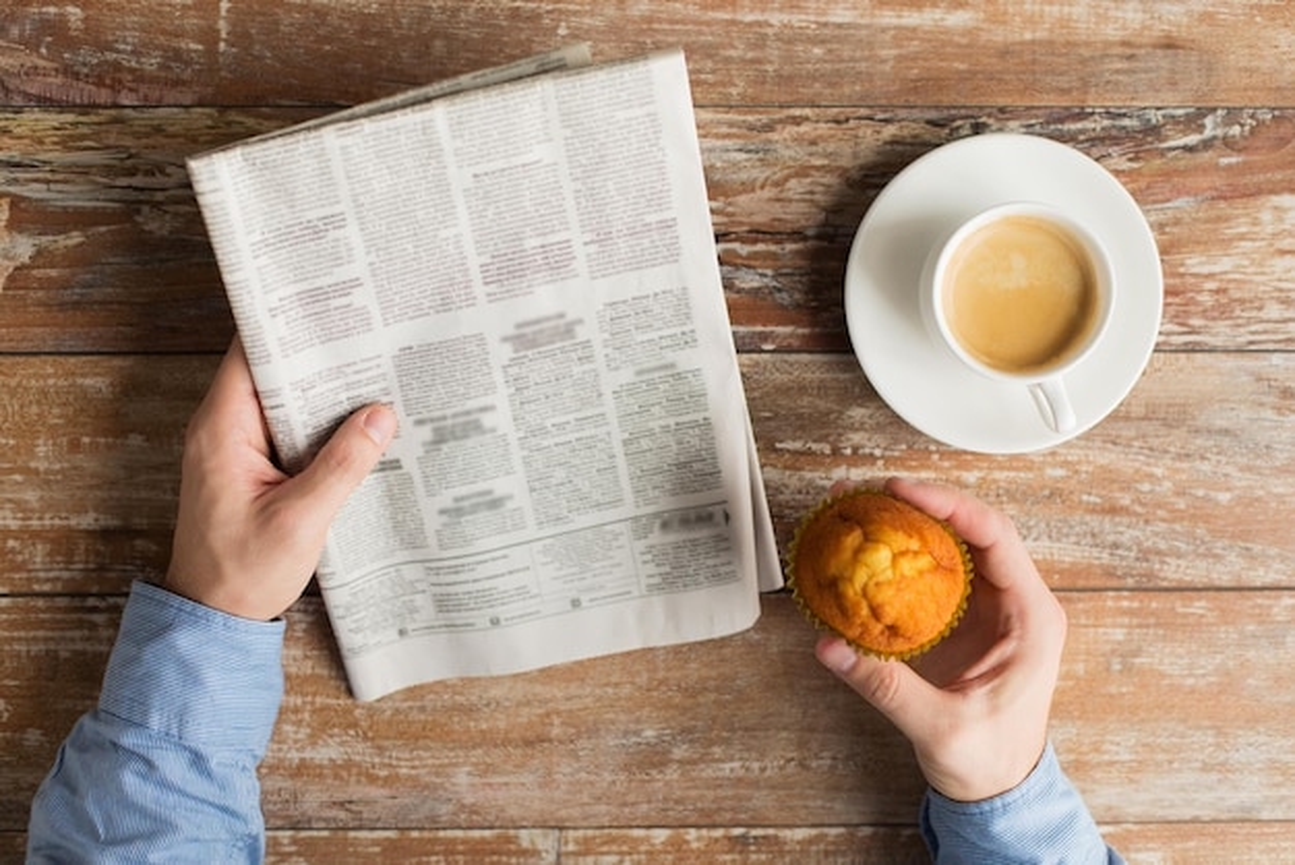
Question: What is the depth value of the white coffee cup at <1020, 299>?
Answer: approximately 82 centimetres

Question: Please determine how far apart the folded newspaper at <505, 363> and the white coffee cup at <1020, 299> are.
Answer: approximately 24 centimetres

Question: Quick one: depth of the saucer at <909, 249>?
Answer: approximately 84 centimetres

Question: Give me the range from the camera to the shirt cuff at <195, 671>.
Answer: approximately 82 centimetres

Question: Estimate the distance that separates the shirt cuff at <195, 671> and the muffin at <880, 574>.
Answer: approximately 32 centimetres

